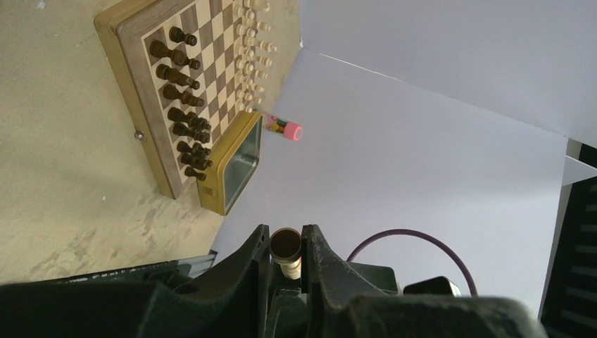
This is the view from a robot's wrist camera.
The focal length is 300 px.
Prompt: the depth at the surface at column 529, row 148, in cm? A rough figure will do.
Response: It's about 95 centimeters away.

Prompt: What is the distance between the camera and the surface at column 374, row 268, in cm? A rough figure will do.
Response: 24 centimeters from the camera.

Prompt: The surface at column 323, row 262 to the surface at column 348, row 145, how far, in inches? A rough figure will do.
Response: roughly 35 inches

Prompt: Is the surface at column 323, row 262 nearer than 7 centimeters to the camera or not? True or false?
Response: false

